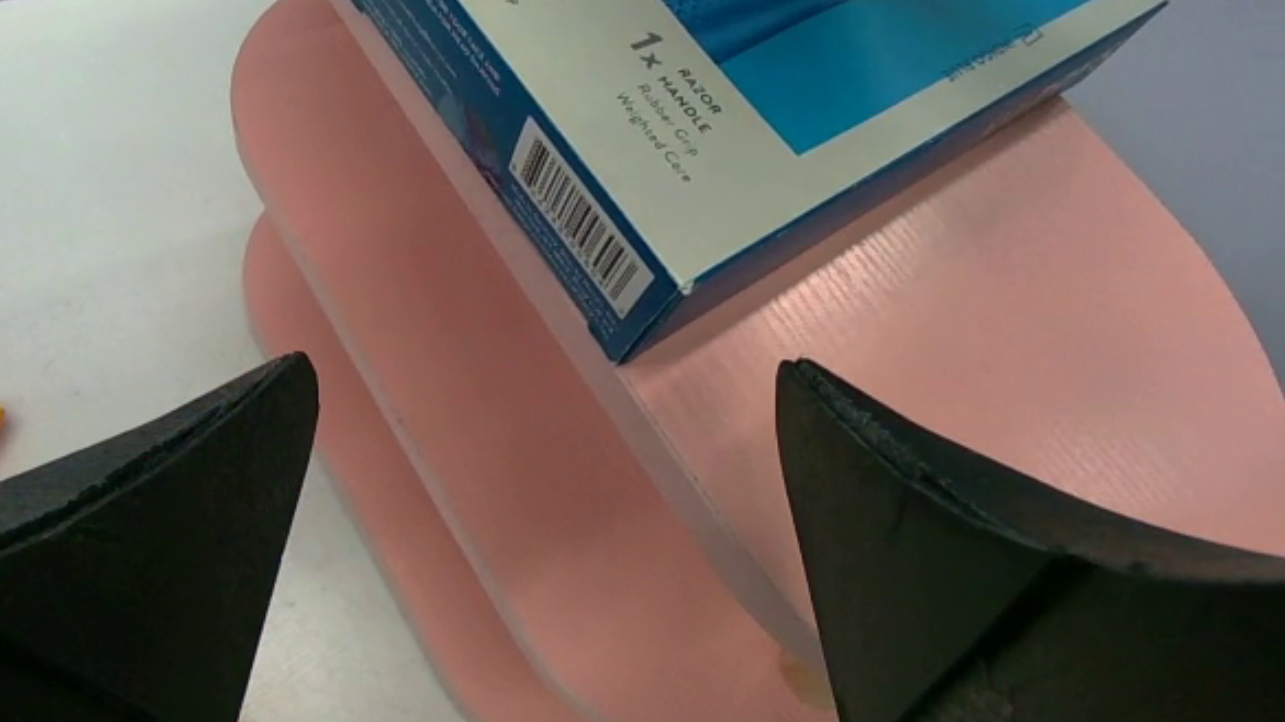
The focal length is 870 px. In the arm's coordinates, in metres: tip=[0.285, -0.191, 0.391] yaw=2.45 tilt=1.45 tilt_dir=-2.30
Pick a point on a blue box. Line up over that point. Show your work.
Blue box: at (682, 99)
Where the gripper would land: (372, 663)
Gap right in the picture ~ 0.019 m
Gap up in the picture ~ 0.051 m
Picture right, in the arm's axes = (cos(yaw), sin(yaw)) = (cos(2.45), sin(2.45)) = (-0.770, 0.638)
Picture up, in the arm's axes = (-sin(yaw), cos(yaw)) = (-0.638, -0.770)
Move = gap right * picture right + gap up * picture up = 0.019 * (-0.770, 0.638) + 0.051 * (-0.638, -0.770) = (-0.047, -0.027) m
New position = tip + move = (0.285, -0.191) + (-0.047, -0.027) = (0.238, -0.218) m
Distance to move = sqrt((-0.047)**2 + (-0.027)**2) = 0.054 m
Lined up already (within 0.02 m)? 0.054 >= 0.02, so no
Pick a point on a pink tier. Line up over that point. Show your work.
Pink tier: at (1024, 306)
Where the gripper would land: (372, 663)
Gap right in the picture ~ 0.124 m
Gap up in the picture ~ 0.043 m
Picture right, in the arm's axes = (cos(yaw), sin(yaw)) = (cos(2.45), sin(2.45)) = (-0.770, 0.638)
Picture up, in the arm's axes = (-sin(yaw), cos(yaw)) = (-0.638, -0.770)
Move = gap right * picture right + gap up * picture up = 0.124 * (-0.770, 0.638) + 0.043 * (-0.638, -0.770) = (-0.123, 0.046) m
New position = tip + move = (0.285, -0.191) + (-0.123, 0.046) = (0.162, -0.145) m
Distance to move = sqrt((-0.123)**2 + 0.046**2) = 0.131 m
Lined up already (within 0.02 m)? 0.131 >= 0.02, so no
